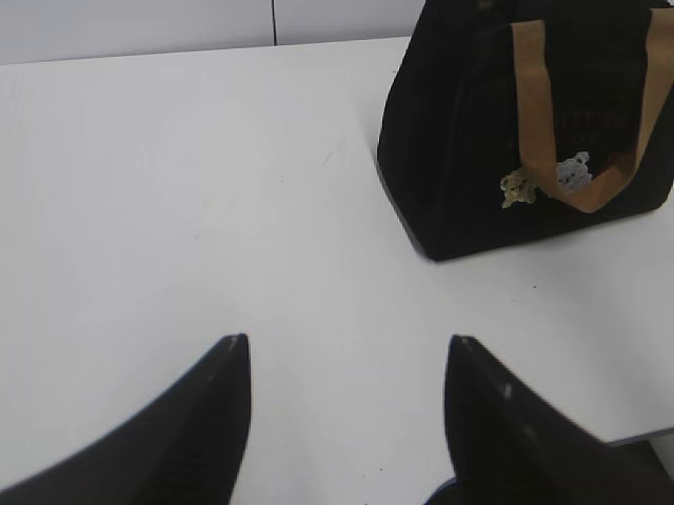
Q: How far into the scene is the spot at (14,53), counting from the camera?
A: about 0.556 metres
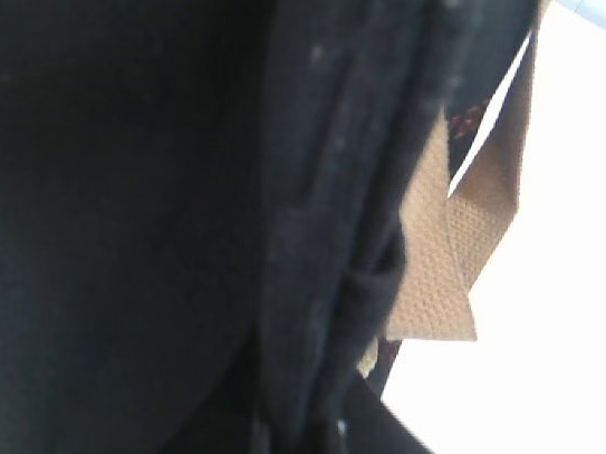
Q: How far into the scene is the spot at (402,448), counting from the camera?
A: about 0.075 metres
